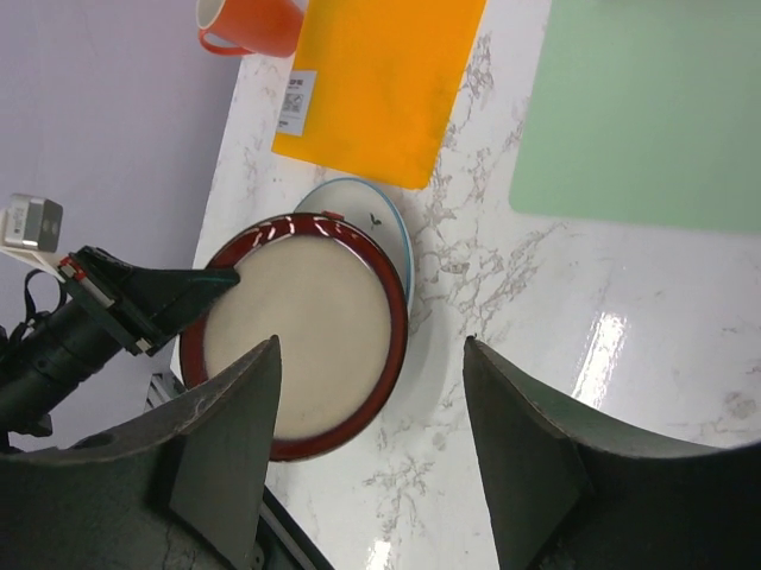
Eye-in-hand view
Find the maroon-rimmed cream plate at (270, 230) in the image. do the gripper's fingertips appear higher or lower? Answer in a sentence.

In the image, the gripper's fingertips appear lower than the maroon-rimmed cream plate at (270, 230).

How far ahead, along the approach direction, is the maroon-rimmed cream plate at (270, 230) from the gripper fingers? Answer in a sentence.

The forward distance from the fingertips along the approach axis to the maroon-rimmed cream plate is 21.7cm.

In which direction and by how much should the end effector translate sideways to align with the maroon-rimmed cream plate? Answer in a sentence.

The lateral shift required before the jaws line up with the maroon-rimmed cream plate is 9.0cm left.

